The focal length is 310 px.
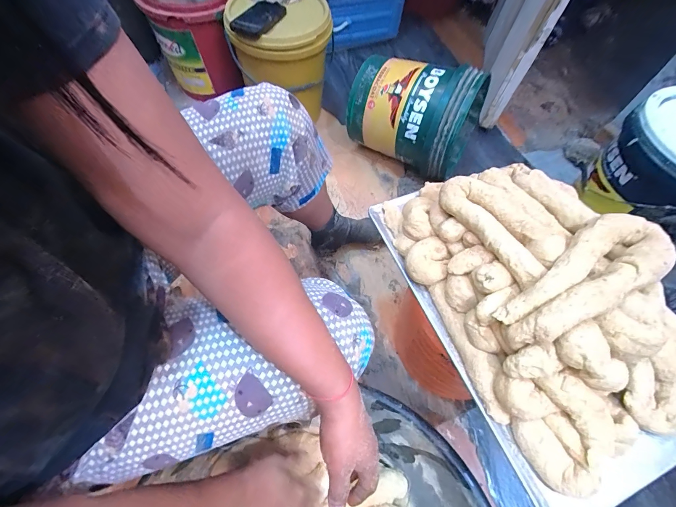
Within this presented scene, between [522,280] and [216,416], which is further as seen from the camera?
[522,280]

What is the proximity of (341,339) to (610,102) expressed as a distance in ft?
4.084

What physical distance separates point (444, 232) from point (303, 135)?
25.6 cm

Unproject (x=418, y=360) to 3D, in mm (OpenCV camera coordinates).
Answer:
(158, 210, 614)

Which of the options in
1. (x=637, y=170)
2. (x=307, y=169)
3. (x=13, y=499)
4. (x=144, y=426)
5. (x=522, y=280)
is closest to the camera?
(x=13, y=499)

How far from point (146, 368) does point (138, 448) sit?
0.080 metres

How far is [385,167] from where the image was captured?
3.400 feet

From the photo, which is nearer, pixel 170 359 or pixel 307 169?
pixel 170 359

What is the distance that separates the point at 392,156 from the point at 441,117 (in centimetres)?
20.5

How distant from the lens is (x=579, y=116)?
108.8 centimetres

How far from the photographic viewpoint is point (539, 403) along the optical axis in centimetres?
33.8

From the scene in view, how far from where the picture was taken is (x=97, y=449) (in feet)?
0.973

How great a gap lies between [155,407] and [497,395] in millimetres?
365

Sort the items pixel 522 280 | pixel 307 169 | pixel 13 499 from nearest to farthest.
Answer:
pixel 13 499, pixel 522 280, pixel 307 169

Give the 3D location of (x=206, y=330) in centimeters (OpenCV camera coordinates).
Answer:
(-14.6, 8.5, 34.6)

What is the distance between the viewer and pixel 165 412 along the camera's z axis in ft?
1.009

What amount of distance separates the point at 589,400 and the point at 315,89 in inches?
40.55

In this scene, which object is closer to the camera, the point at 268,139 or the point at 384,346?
the point at 268,139

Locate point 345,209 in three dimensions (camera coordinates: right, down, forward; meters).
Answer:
(0.023, -0.136, 0.966)

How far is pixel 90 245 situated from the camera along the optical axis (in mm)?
233

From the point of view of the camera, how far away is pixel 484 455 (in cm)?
62.7

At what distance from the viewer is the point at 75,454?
0.910ft

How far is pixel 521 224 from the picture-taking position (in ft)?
1.282
